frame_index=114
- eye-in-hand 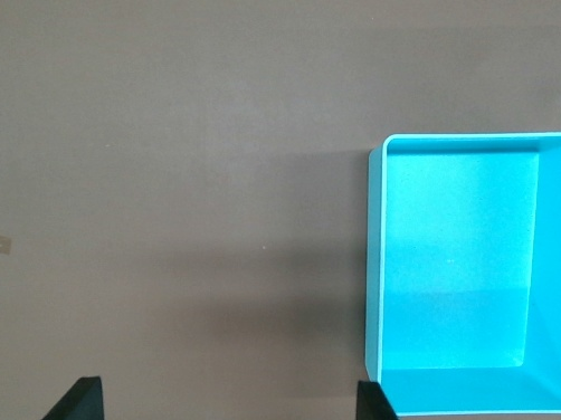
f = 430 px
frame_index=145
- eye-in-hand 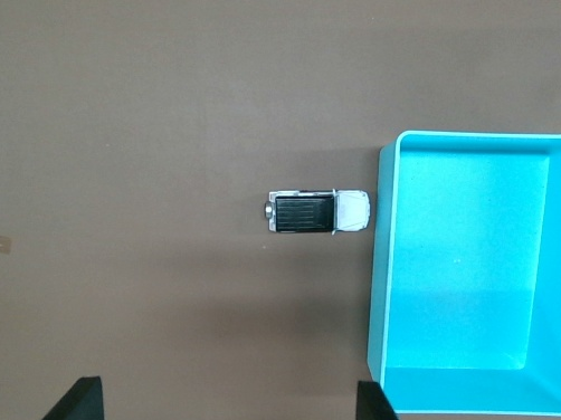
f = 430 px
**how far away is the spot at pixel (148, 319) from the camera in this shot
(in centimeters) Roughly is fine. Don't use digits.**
fifty-seven centimetres

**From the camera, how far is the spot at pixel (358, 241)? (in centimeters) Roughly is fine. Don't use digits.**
fifty-eight centimetres

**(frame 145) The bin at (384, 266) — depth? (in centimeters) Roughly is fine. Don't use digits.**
fifty centimetres

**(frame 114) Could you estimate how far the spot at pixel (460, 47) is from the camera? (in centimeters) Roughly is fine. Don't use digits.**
fifty-six centimetres

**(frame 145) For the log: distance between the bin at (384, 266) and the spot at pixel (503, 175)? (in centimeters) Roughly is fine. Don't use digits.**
twenty-one centimetres

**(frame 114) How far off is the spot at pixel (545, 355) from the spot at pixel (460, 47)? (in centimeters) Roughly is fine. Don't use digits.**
forty centimetres

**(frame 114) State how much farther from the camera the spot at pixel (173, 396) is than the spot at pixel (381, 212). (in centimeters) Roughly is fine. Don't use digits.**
ten centimetres

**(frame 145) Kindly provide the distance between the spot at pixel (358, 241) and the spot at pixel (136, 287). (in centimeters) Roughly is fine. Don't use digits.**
thirty centimetres

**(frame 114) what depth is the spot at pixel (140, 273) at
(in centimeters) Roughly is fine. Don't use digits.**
fifty-seven centimetres

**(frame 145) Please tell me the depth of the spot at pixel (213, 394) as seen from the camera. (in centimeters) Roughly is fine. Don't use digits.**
fifty-nine centimetres

